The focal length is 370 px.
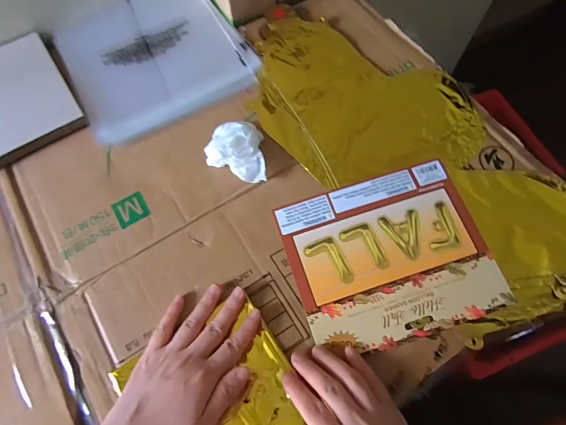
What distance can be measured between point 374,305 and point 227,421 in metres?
0.17

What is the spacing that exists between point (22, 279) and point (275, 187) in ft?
0.89

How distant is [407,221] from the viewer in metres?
0.38

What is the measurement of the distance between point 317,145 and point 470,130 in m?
0.18

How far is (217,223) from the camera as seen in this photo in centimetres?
38.3

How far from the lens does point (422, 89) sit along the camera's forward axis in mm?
449

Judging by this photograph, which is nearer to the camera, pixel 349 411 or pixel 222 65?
pixel 349 411

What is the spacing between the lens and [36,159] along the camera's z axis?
422 millimetres

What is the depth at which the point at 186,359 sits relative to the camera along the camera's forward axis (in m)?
0.31

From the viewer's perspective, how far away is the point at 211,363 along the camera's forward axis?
0.31 m

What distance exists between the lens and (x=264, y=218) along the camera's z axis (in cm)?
38.4

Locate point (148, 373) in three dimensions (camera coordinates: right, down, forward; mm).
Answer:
(-112, 134, 303)

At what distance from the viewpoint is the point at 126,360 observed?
0.34m

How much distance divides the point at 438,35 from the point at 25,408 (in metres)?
1.33

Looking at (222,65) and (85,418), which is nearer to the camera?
(85,418)

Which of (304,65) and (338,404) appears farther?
(304,65)

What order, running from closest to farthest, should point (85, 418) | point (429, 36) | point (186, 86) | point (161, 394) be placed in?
point (161, 394), point (85, 418), point (186, 86), point (429, 36)

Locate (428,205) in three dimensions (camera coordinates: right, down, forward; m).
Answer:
(0.152, -0.007, 0.384)

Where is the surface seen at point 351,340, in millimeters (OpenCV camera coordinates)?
(63, 118, 339)

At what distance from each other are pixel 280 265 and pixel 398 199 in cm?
14.2

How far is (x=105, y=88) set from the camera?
44.9 centimetres

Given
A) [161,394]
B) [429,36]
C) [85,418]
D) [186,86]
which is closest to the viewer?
[161,394]

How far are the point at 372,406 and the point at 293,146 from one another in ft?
0.88
